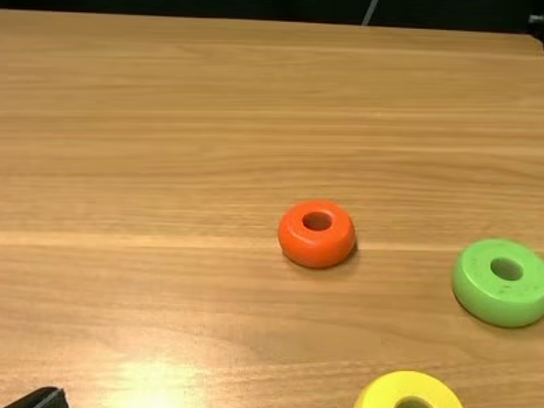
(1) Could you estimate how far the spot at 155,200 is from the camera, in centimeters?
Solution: 34.6 centimeters
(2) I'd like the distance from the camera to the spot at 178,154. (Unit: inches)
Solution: 15.2 inches
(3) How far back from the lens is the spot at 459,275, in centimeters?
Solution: 27.3 centimeters
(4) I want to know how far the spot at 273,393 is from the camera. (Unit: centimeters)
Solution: 23.7 centimeters
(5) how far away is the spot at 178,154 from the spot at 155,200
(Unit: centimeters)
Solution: 5.3 centimeters
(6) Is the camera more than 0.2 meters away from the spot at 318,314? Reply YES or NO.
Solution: YES
